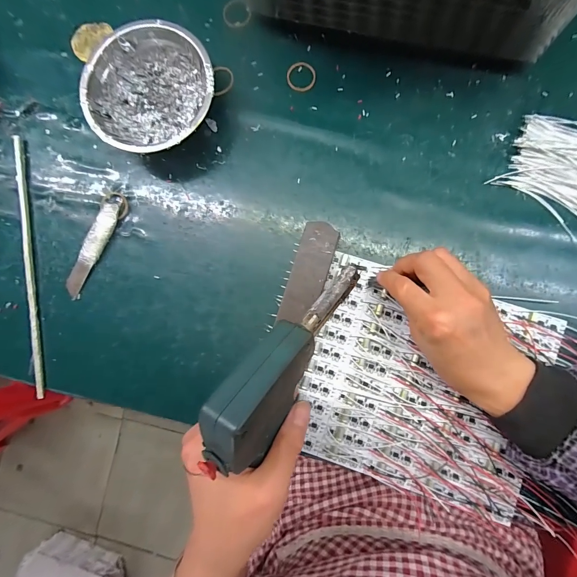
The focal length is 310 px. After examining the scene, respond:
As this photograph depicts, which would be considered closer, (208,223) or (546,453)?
(546,453)

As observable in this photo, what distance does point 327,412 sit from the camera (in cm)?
29.8

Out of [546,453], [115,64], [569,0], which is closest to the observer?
[546,453]

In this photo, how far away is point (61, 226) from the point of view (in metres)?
0.34

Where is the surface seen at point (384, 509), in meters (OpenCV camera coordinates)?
(0.105, 0.242, 0.328)

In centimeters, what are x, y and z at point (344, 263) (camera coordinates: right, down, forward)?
(5.6, -2.4, 30.1)

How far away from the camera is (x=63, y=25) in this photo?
1.162ft

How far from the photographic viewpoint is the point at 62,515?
1.12 metres

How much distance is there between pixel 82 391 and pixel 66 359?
1.50 inches

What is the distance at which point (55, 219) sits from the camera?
1.111ft

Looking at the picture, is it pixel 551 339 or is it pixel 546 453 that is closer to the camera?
pixel 546 453

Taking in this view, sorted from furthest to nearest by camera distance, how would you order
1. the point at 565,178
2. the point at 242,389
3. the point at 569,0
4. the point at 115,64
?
the point at 115,64
the point at 565,178
the point at 569,0
the point at 242,389

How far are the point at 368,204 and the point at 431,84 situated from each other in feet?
0.46

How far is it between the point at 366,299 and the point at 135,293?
0.24 meters

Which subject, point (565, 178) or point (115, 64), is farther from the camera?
point (115, 64)

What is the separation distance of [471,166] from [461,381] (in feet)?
0.70

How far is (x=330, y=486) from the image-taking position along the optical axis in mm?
368

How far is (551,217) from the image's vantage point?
0.944 feet

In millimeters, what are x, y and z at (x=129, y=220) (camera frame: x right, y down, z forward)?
(-166, -71, 331)

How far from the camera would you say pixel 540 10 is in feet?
0.82

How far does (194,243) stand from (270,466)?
225mm

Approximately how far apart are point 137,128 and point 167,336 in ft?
0.72

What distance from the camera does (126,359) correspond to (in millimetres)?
334
